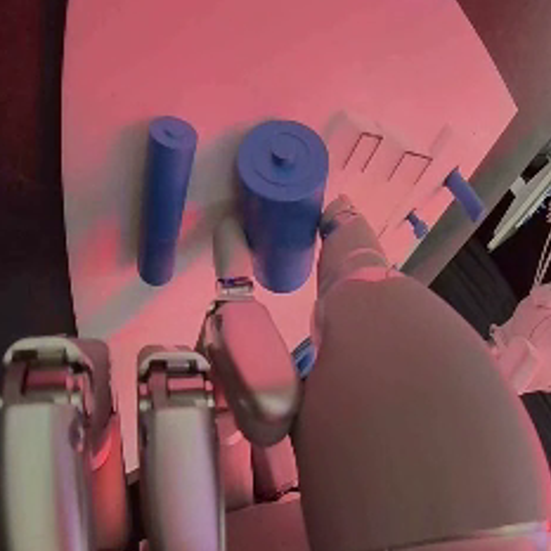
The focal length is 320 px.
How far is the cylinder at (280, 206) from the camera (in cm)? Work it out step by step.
Actual size: about 2.8 cm
Edges: (240, 206), (320, 206)
Size in the image = 320 - 240 = 80 px
Distance = focal length * actual size / size in the image = 320 * 2.8 / 80 = 11.2 cm
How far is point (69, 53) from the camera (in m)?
0.06
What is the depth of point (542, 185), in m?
1.26
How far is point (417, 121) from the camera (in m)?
0.17
